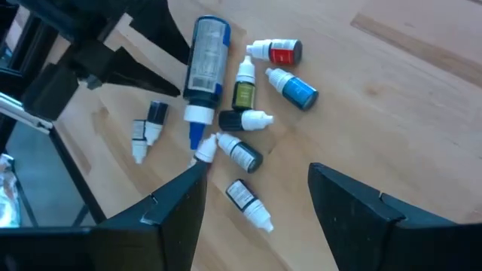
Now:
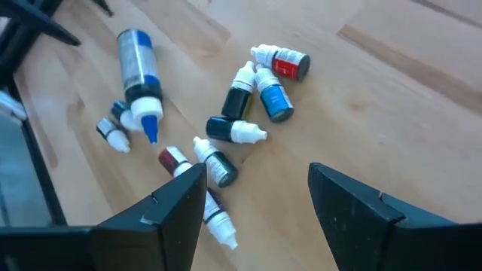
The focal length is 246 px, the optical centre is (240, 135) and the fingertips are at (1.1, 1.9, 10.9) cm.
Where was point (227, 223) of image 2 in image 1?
[261, 209]
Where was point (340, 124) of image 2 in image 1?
[359, 109]
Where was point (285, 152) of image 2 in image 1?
[307, 138]
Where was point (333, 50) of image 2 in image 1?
[347, 39]
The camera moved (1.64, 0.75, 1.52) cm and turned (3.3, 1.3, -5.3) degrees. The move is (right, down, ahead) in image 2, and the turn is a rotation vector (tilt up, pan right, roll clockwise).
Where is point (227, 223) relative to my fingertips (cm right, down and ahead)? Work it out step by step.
In image 1: (261, 209)
Lens distortion: small
Without the rotation = (261, 209) rotated by (-3.3, -1.3, 5.3) degrees = (248, 226)
Disparity in x = 248 - 227 = 21 px
Pixels from centre = 248 - 240 = 8 px
Depth = (focal length × move right - pixels from centre × move ahead) / disparity = (246 × 1.64 - 8 × 1.52) / 21 = (403.44 - 12.16) / 21 = 391.28 / 21 = 18.6 cm
Right of the camera = (x - centre x) × depth / focal length = (227 - 240) × 18.6 / 246 = -1.0 cm
Down from the camera = (y - centre y) × depth / focal length = (223 - 135) × 18.6 / 246 = 6.7 cm
Offset = (right, down, depth) - fingertips = (-1.0, 6.7, 18.6) - (1.1, 1.9, 10.9) = (-2.1, 4.8, 7.7) cm
Between the fingers? no
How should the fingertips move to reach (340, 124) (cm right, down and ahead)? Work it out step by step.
In image 1: (359, 109)
Lens distortion: small
Without the rotation = (359, 109) rotated by (-3.3, -1.3, 5.3) degrees = (353, 134)
Disparity in x = 353 - 340 = 13 px
Pixels from centre = 353 - 240 = 113 px
Depth = (focal length × move right - pixels from centre × move ahead) / disparity = (246 × 1.64 - 113 × 1.52) / 13 = (403.44 - 171.76) / 13 = 231.68 / 13 = 17.8 cm
Right of the camera = (x - centre x) × depth / focal length = (340 - 240) × 17.8 / 246 = 7.2 cm
Down from the camera = (y - centre y) × depth / focal length = (124 - 135) × 17.8 / 246 = -0.8 cm
Offset = (right, down, depth) - fingertips = (7.2, -0.8, 17.8) - (1.1, 1.9, 10.9) = (6.1, -2.7, 6.9) cm
Between the fingers? no
